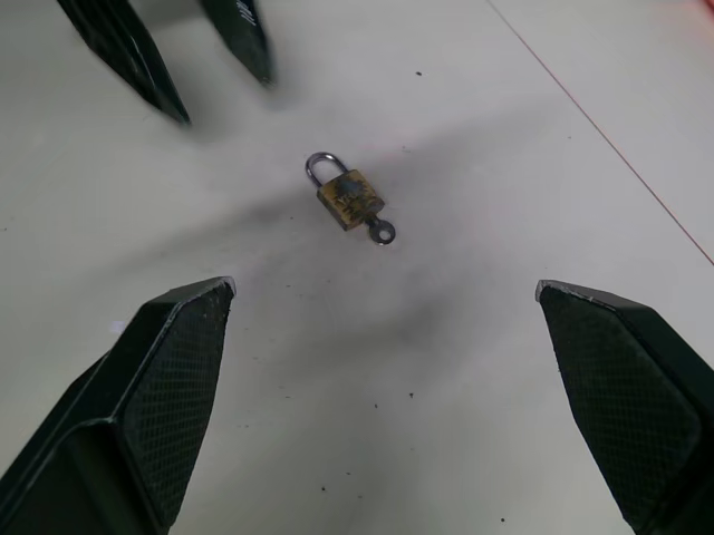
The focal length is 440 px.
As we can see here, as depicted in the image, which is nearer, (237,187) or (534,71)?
(237,187)

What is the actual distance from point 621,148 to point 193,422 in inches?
11.73

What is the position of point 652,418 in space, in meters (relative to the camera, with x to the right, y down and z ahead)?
(0.045, 0.023, 0.065)

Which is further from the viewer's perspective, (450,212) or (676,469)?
(450,212)

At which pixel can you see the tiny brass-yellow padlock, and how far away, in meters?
[348,197], 0.203 meters

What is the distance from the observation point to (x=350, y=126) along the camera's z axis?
23.0cm

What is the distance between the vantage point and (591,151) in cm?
26.7

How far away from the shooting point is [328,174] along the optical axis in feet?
0.706

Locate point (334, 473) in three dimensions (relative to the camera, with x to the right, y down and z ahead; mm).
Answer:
(-5, 63, 135)

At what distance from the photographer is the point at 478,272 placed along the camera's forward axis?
0.205 m

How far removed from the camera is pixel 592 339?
8.0 centimetres

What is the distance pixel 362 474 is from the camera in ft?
0.455

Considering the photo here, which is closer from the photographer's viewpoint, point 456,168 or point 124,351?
point 124,351

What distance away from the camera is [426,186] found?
0.224m

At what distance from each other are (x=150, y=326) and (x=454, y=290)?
0.151 metres

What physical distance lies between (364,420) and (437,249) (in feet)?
0.297

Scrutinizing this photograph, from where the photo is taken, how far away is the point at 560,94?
0.931 ft
